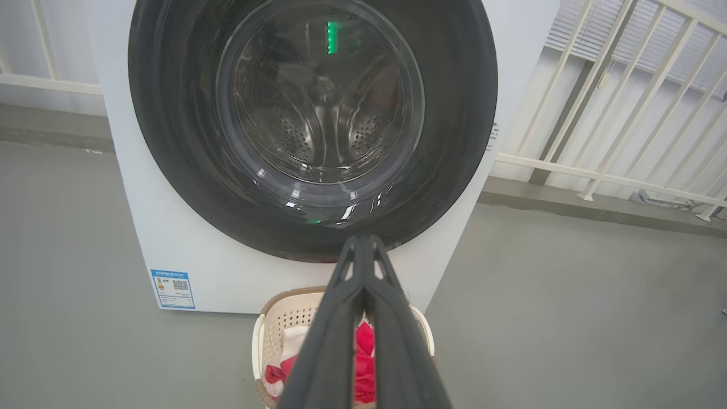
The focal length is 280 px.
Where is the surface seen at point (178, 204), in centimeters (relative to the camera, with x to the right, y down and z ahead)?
(-30.2, 0.8, 44.6)

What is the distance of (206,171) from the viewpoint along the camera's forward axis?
0.395m

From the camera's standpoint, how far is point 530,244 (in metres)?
1.118

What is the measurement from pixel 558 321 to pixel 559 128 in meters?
1.011

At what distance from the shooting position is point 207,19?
308mm

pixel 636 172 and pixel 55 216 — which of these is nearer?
pixel 55 216

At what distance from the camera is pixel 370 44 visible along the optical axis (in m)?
0.361

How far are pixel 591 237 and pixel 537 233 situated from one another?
24.7 centimetres

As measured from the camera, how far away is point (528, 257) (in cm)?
102.8

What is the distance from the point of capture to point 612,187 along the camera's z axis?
144.9 cm

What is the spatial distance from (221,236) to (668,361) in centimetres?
113.7

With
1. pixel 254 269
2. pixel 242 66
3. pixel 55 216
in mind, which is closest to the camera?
pixel 242 66

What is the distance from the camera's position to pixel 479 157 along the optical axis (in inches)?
16.18

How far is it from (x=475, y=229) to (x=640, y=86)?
1021mm

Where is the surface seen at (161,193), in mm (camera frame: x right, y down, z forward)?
(-322, -9, 433)

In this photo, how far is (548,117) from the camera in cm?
137.4

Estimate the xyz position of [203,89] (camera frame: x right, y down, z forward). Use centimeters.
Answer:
(-21.2, -14.6, 36.0)

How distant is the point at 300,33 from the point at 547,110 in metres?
1.433

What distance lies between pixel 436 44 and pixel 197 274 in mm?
558

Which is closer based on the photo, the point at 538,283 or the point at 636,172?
the point at 538,283

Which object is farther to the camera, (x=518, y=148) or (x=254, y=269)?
(x=518, y=148)

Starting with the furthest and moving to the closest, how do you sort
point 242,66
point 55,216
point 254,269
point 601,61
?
point 601,61 → point 55,216 → point 254,269 → point 242,66

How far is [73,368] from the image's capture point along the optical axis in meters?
0.450
